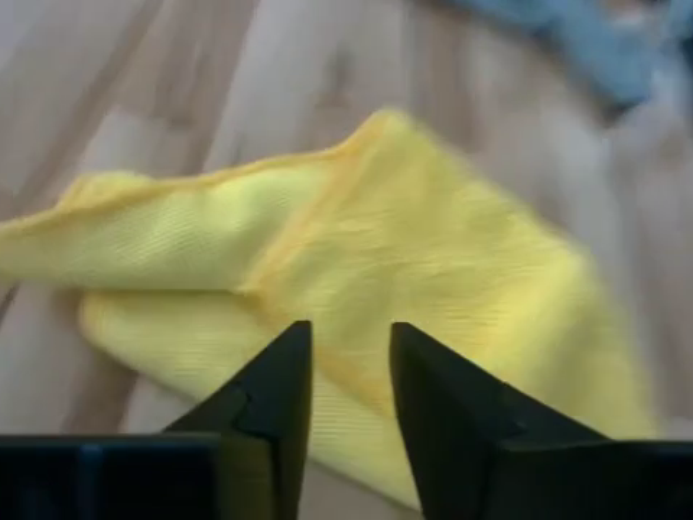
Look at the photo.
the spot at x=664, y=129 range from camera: 33.5 centimetres
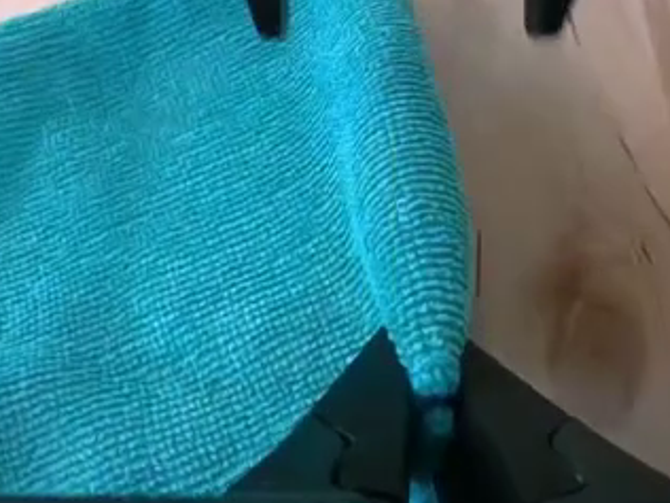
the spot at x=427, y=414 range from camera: 8.7 centimetres
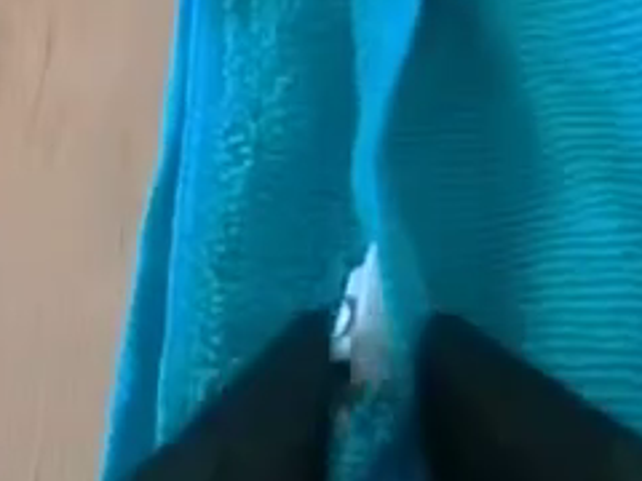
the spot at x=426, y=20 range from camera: 15.1 centimetres
